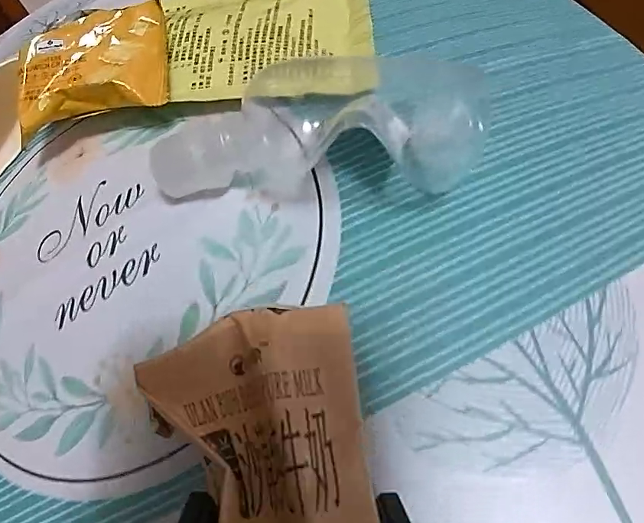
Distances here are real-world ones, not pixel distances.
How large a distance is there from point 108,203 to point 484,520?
7.61 inches

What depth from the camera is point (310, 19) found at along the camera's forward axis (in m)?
0.219

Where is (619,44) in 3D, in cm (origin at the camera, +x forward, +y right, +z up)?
(21.4, 17.1, 14.0)

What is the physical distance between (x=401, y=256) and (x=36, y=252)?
0.531 ft

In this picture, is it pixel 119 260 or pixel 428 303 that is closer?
pixel 428 303

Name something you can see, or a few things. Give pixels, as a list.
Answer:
- clear crushed bottle (434, 121)

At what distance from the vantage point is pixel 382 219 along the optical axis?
6.65 inches

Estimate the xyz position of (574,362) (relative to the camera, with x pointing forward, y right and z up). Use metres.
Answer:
(0.135, 0.083, -0.028)

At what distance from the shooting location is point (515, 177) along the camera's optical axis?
0.564 feet

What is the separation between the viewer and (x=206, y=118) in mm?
210

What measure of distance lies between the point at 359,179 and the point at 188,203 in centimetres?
6.8

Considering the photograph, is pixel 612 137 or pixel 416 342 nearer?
pixel 416 342

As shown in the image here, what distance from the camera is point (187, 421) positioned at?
93 mm

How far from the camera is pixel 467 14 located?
230 millimetres

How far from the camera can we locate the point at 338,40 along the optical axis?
21.0cm

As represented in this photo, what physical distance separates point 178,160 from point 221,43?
7.7 cm

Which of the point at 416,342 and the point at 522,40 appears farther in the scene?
the point at 522,40

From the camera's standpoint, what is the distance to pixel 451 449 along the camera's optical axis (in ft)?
0.419
